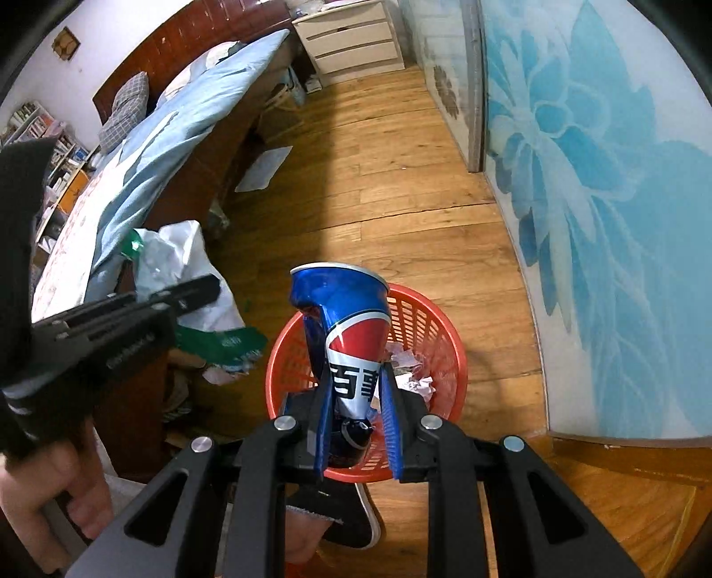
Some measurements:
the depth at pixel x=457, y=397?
That's 0.290 m.

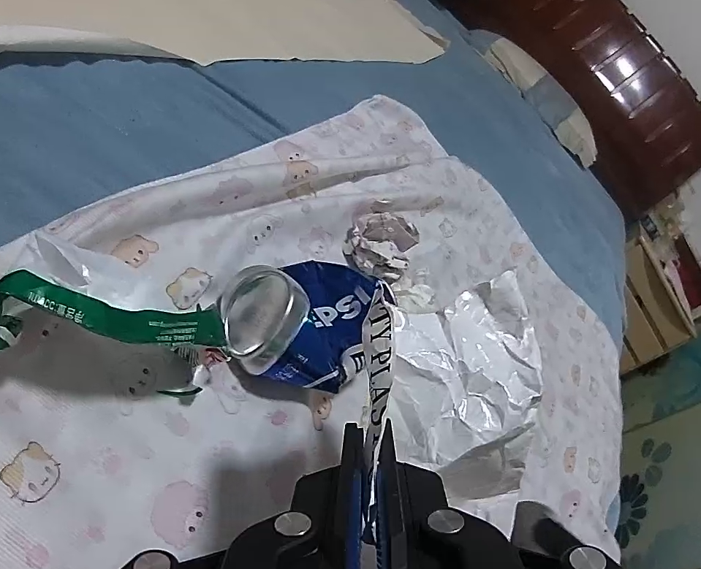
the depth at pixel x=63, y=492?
That's 0.132 m.

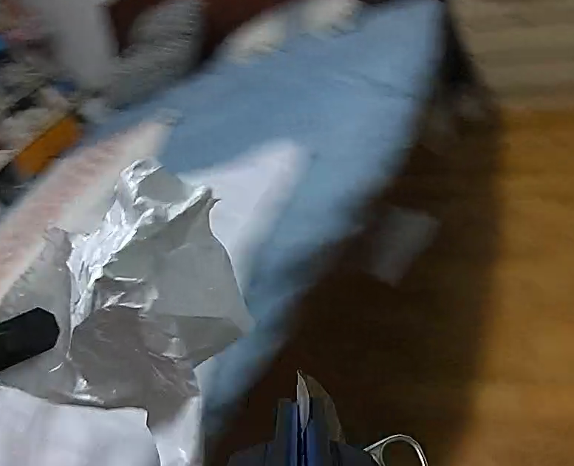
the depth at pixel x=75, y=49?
That's 2.608 m.

